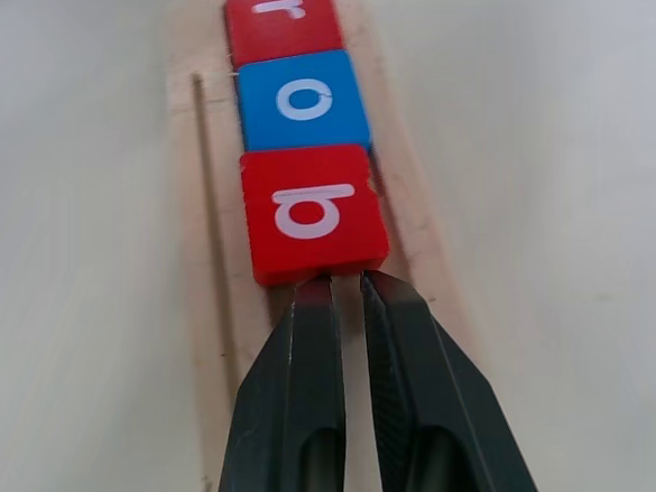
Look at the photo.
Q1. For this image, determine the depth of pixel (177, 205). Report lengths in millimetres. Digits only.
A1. 133

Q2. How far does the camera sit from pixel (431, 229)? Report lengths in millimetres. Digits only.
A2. 110

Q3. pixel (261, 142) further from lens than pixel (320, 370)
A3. yes

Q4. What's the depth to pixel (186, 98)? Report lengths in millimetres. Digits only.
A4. 125

